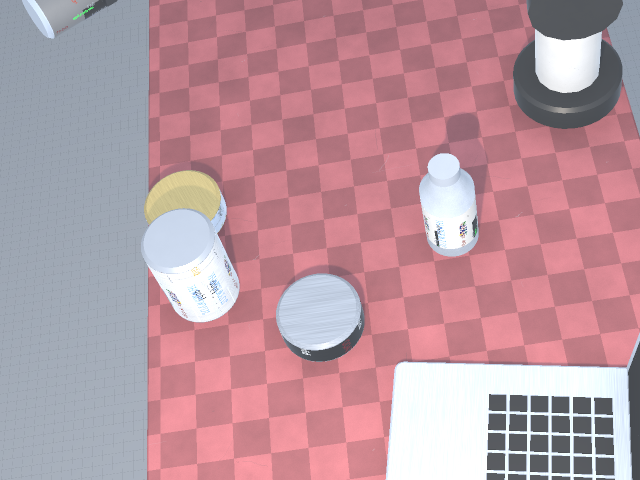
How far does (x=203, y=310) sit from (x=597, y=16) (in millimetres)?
479

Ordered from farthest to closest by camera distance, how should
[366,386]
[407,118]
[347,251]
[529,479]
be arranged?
[407,118]
[347,251]
[366,386]
[529,479]

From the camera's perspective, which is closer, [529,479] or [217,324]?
[529,479]

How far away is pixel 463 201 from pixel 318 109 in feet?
0.889

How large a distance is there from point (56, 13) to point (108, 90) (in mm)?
1135

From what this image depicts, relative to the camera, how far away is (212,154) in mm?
1237

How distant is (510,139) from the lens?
1.177 m

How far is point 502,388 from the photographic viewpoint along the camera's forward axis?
3.337ft

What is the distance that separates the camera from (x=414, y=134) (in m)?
1.203

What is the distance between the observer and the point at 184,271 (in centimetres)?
103.3

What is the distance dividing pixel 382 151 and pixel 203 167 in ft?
0.667

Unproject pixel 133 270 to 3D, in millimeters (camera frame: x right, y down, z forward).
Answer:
(-330, 54, 1926)

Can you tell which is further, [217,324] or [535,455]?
[217,324]

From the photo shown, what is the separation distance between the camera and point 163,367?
3.624 ft

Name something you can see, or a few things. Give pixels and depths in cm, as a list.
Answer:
- can (320, 317): 106.3 cm

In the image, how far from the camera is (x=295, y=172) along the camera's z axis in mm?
1204

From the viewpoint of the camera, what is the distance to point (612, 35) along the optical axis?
2016 millimetres

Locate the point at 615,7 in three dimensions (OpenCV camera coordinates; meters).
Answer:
(0.277, -0.218, 1.023)
